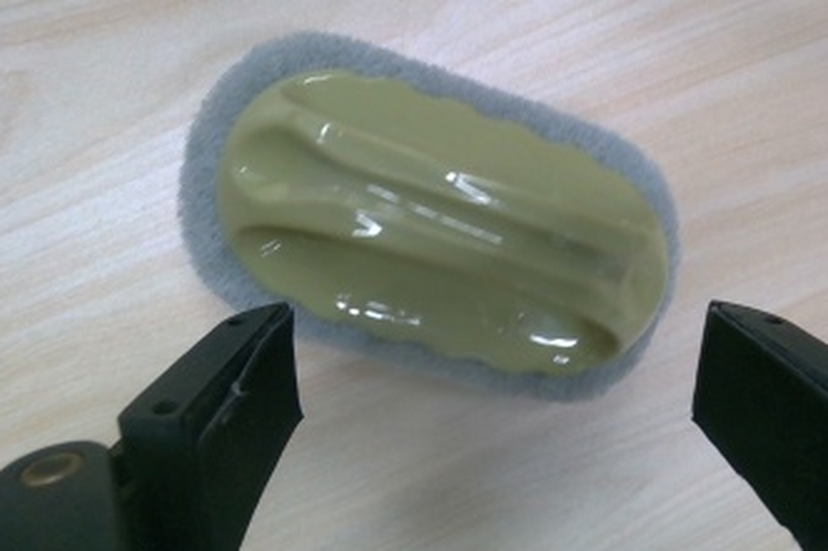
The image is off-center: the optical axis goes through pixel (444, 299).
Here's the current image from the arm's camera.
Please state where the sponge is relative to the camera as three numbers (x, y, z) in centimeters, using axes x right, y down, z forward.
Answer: (-4.0, -7.0, 15.4)
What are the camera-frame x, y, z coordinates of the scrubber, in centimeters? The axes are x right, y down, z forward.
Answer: (-0.9, -2.3, 13.1)
